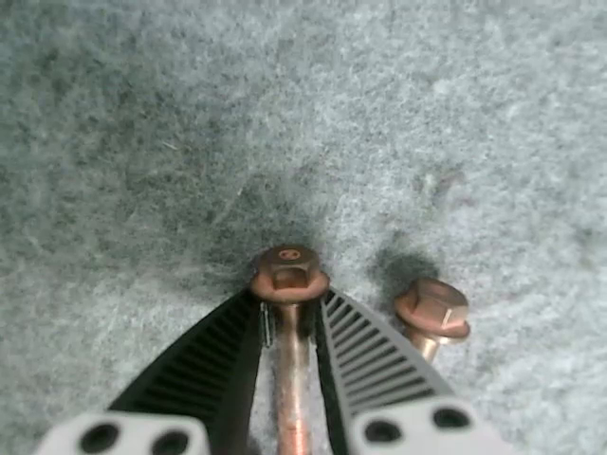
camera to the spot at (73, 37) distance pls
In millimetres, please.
113 mm.
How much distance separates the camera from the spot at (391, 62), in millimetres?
120 mm.
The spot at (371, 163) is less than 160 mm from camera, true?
Yep.
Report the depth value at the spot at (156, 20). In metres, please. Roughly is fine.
0.11 m.
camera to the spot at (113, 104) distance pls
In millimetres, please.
119 mm.
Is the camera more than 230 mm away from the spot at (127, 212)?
Nope.
